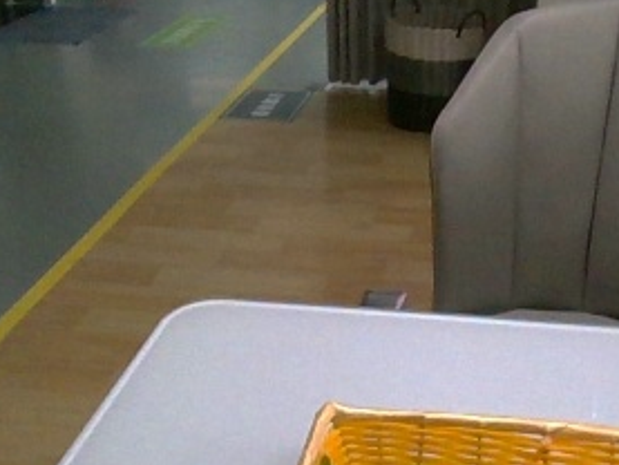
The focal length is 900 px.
[request] What distance separates point (508,220) from the camera (cm)?
[reply] Approximately 113.7 cm
[request] Depth reading at point (494,361) (cm)?
[reply] Approximately 75.3 cm
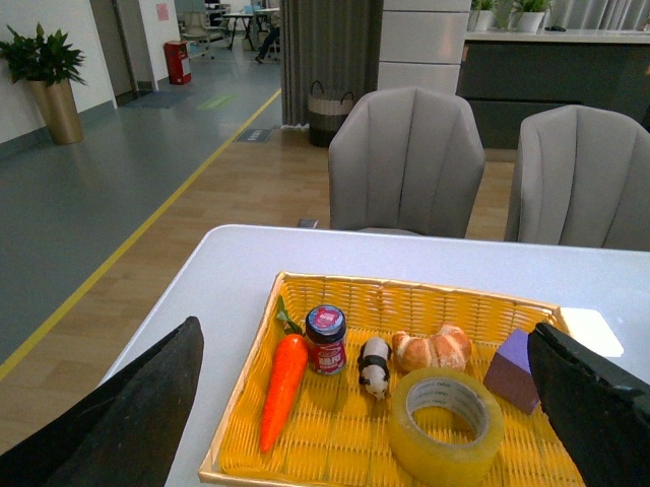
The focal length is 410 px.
[request] What distance separates point (418,419) from the camera (cm)?
[reply] Approximately 45.2 cm
[request] Depth reading at point (387,337) (cm)?
[reply] Approximately 55.2 cm
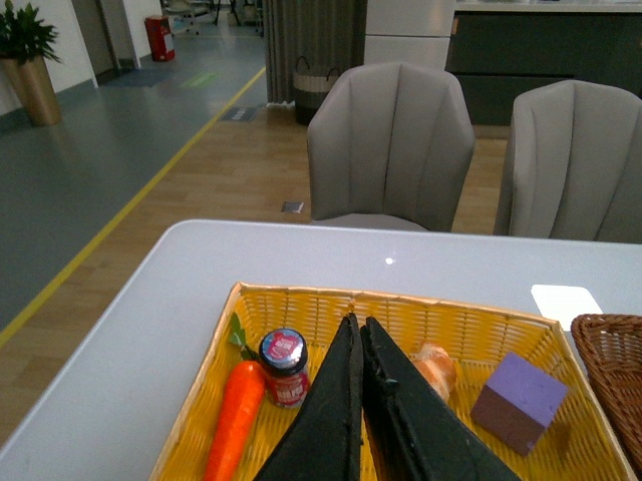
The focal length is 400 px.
[request] What distance separates point (376,292) from the camera (cm)?
[reply] Approximately 47.0 cm
[request] Depth reading at point (69,369) (cm)?
[reply] Approximately 48.3 cm
